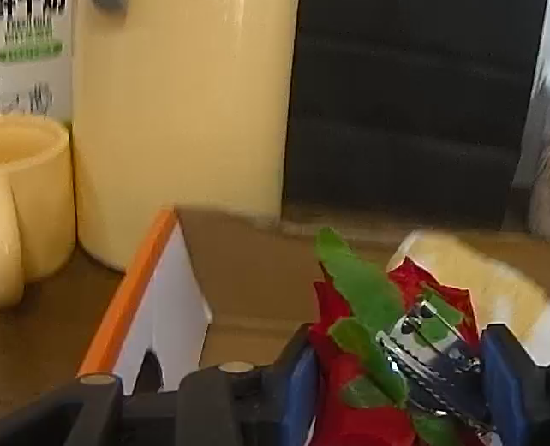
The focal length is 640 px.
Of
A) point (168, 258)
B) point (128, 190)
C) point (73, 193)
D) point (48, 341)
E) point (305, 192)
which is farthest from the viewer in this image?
point (305, 192)

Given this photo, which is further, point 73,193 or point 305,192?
point 305,192

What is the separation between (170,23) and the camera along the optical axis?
1.058ft

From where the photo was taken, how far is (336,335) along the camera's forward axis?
5.34 inches

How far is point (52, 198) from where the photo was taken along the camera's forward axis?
1.184 feet

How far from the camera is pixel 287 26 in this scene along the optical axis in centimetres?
36.9

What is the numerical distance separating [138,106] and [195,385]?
26.5cm

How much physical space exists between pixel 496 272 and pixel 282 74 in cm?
18.7

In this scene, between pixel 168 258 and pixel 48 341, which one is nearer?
pixel 168 258

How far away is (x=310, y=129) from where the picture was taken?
479mm

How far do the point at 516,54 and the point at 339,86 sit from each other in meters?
0.13

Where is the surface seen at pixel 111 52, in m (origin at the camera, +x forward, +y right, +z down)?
(0.332, -0.091, -0.090)

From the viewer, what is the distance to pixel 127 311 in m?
0.23

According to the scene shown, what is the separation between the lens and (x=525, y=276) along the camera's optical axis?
31.5cm

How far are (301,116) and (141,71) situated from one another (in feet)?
0.57

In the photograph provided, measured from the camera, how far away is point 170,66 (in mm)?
332

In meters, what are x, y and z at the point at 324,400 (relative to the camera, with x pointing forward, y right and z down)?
(0.134, 0.010, 0.038)

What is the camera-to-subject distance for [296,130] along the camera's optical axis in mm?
481

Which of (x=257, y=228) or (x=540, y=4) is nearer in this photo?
(x=257, y=228)

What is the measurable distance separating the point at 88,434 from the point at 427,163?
1.353 feet

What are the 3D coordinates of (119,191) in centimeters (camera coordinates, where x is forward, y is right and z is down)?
(36.6, -9.1, -1.7)

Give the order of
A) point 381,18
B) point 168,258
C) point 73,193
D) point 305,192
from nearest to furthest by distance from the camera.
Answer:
point 168,258 → point 73,193 → point 381,18 → point 305,192

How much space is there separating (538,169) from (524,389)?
0.39 metres
